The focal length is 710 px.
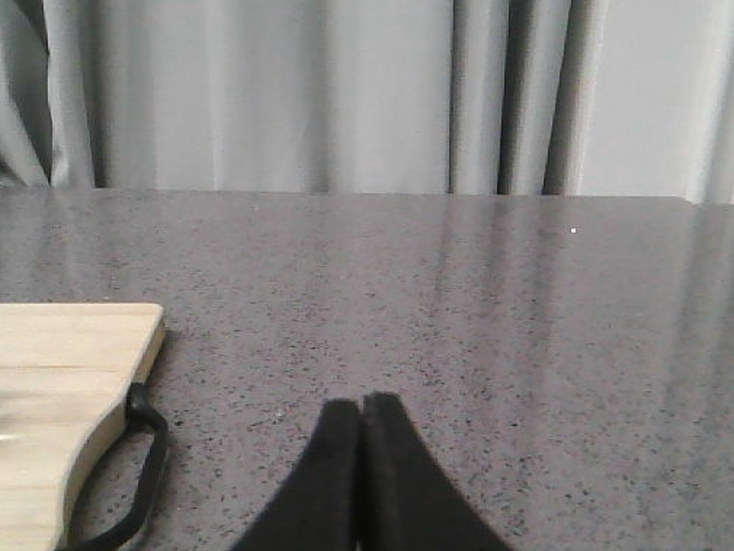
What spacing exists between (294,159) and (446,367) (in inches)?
14.86

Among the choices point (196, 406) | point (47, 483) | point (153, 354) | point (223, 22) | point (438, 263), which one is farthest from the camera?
point (223, 22)

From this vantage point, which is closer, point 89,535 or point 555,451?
point 89,535

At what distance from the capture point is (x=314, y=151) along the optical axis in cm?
69.3

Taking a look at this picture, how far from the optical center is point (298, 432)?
0.307 m

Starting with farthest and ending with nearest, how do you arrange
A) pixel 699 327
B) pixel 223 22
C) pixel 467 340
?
pixel 223 22
pixel 699 327
pixel 467 340

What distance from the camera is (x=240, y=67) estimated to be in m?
0.650

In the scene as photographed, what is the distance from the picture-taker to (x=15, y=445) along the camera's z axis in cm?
26.0

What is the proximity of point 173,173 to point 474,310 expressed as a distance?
38.9 cm

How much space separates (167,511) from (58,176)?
1.644 feet

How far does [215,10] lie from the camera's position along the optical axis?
62.8cm

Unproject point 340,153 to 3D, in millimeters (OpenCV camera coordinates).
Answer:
(-26, -121, 701)

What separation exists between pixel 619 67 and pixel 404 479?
2.195ft

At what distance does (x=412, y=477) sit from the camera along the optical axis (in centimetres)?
8.8

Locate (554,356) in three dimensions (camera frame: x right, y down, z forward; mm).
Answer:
(100, 43, 383)

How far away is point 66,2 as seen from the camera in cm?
61.6

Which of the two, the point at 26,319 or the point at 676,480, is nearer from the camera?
the point at 676,480

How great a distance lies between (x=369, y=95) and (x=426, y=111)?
57 millimetres

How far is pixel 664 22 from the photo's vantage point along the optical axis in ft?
2.163

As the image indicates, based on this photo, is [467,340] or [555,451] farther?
[467,340]

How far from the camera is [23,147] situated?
25.87 inches

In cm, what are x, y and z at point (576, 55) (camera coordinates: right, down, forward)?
(20.2, -21.2, 68.6)

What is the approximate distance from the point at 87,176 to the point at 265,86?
19.0 cm
